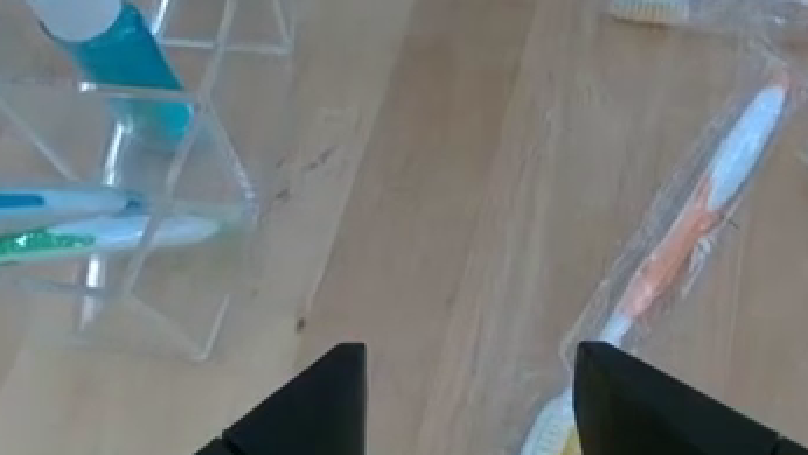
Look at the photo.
(1) What left-right shift would put the TCP in line with the orange-handled wrapped toothbrush at column 664, row 271? No need to be exact.
Solution: Around 82 millimetres to the right.
(2) In the direction the gripper is pointing, how far off is the orange-handled wrapped toothbrush at column 664, row 271? No need to be exact.
Solution: 145 millimetres more.
